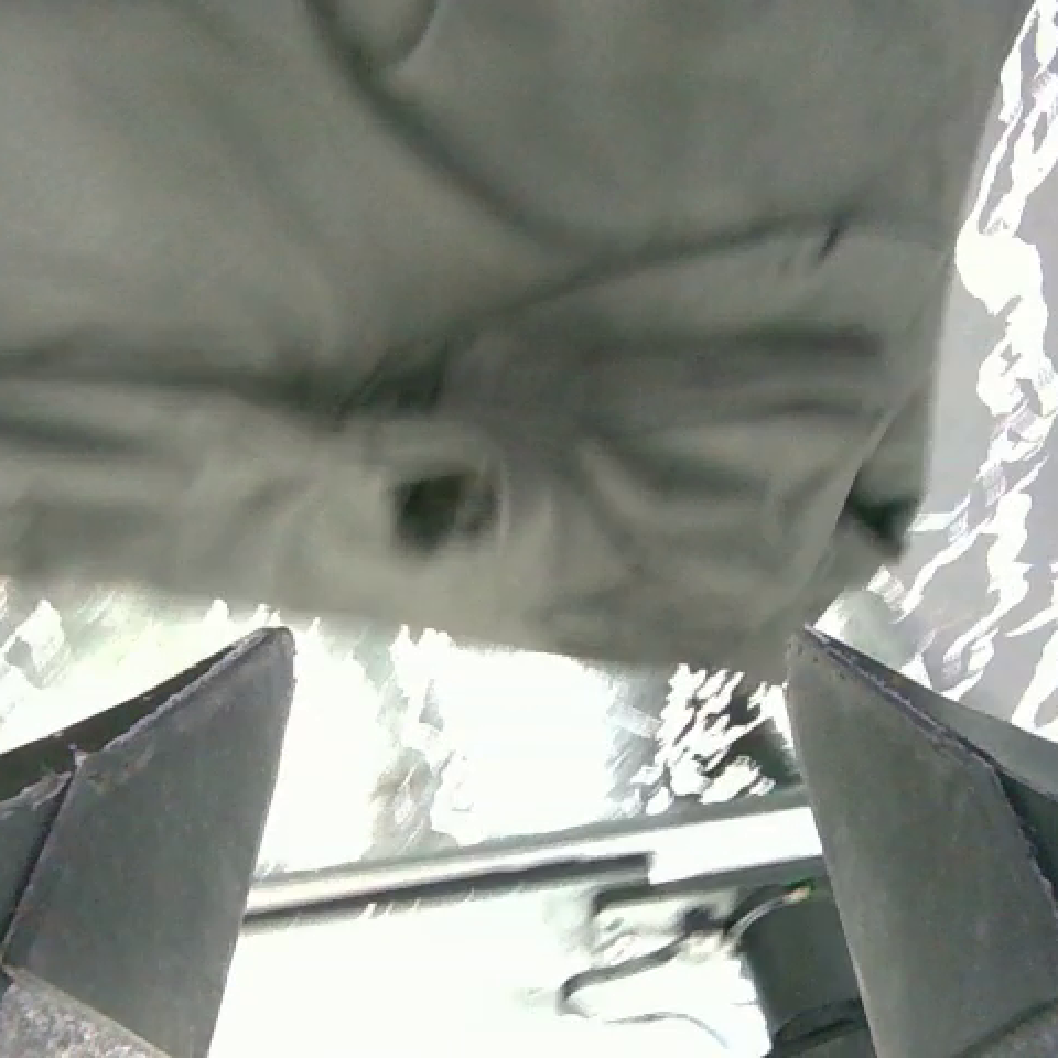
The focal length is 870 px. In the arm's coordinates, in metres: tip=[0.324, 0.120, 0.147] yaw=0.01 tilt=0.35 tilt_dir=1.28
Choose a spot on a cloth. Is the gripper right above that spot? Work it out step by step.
Cloth: at (503, 320)
Where the gripper would land: (493, 388)
Error right in the image ≈ 0.005 m
Error up in the image ≈ 0.016 m
Image right, in the arm's axes = (cos(yaw), sin(yaw)) = (cos(0.01), sin(0.01)) = (1.000, 0.010)
Image up, in the arm's axes = (-sin(yaw), cos(yaw)) = (-0.010, 1.000)
Move = error right × image right + error up × image up = 0.005 × (1.000, 0.010) + 0.016 × (-0.010, 1.000) = (0.005, 0.016) m
Goal = tip + move = (0.324, 0.120) + (0.005, 0.016) = (0.329, 0.136) m
Distance to move = √(0.005² + 0.016²) = 0.017 m
Lined up (within 0.02 m)? 0.017 < 0.02, so yes
